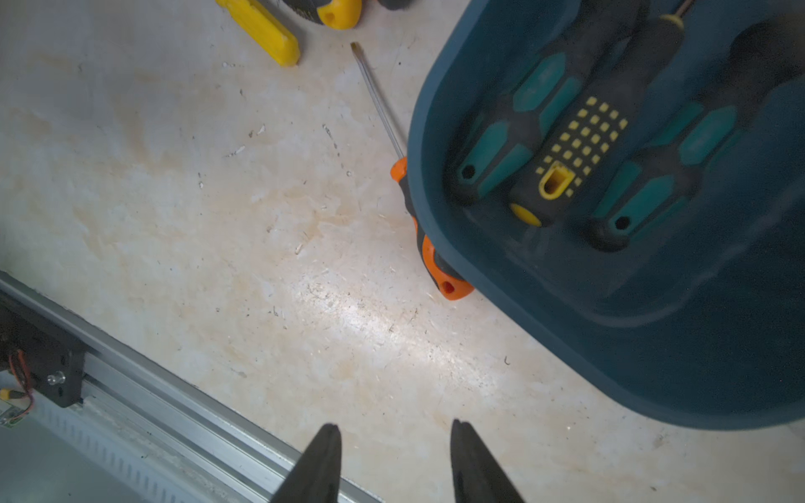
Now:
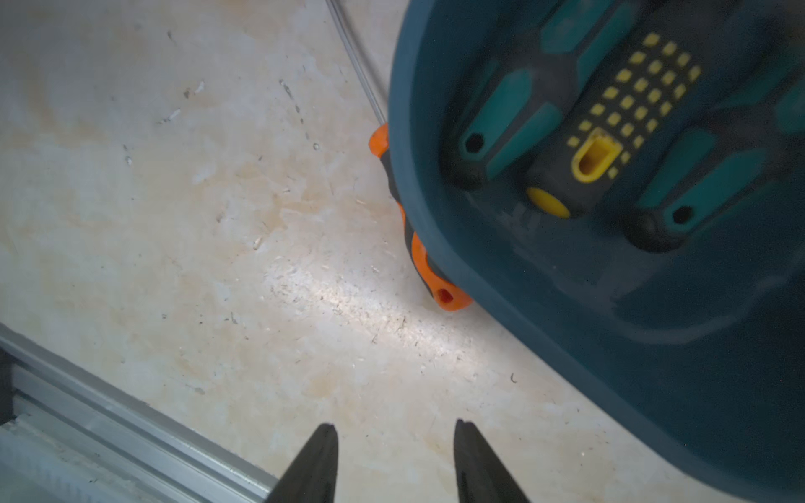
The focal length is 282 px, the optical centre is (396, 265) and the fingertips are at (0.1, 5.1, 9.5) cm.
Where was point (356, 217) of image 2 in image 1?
[379, 228]
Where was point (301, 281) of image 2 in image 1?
[333, 280]
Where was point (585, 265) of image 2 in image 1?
[558, 265]
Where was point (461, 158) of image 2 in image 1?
[459, 182]
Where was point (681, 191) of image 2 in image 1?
[620, 205]
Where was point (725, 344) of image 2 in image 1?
[672, 326]
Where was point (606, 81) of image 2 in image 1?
[562, 129]
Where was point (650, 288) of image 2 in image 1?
[611, 283]
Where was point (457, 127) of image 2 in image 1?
[456, 160]
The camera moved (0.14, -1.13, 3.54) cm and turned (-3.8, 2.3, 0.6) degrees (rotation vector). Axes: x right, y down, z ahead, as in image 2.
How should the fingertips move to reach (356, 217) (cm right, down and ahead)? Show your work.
In image 1: (379, 228)
Lens distortion: small, but non-square pixels can throw off triangulation
Depth: about 14.4 cm
Right of the camera: about -2.0 cm
Down from the camera: about -2.3 cm
From the fingertips = (right, down, depth) - fingertips = (-2.0, -2.3, 14.4) - (0.1, 5.1, 9.5) = (-2.1, -7.4, 4.9) cm
Between the fingers? no
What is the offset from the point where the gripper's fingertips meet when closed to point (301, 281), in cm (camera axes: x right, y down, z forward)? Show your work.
In image 1: (333, 280)
Lens distortion: small
Without the rotation = (333, 280) rotated by (3.8, -2.3, -0.6) degrees = (321, 262)
Shift in x = 321 - 301 = 20 px
Pixels from centre = 321 - 396 = -75 px
Depth = (focal length * move right - pixels from centre * move ahead) / shift = (282 * 0.14 - (-75) * 3.54) / 20 = (39.48 - (-265.5)) / 20 = 304.98 / 20 = 15.2 cm
Right of the camera = (x - centre x) * depth / focal length = (301 - 396) * 15.2 / 282 = -5.1 cm
Down from the camera = (y - centre y) * depth / focal length = (281 - 265) * 15.2 / 282 = 0.9 cm
From the fingertips = (right, down, depth) - fingertips = (-5.1, 0.9, 15.2) - (0.1, 5.1, 9.5) = (-5.2, -4.2, 5.7) cm
Between the fingers? no
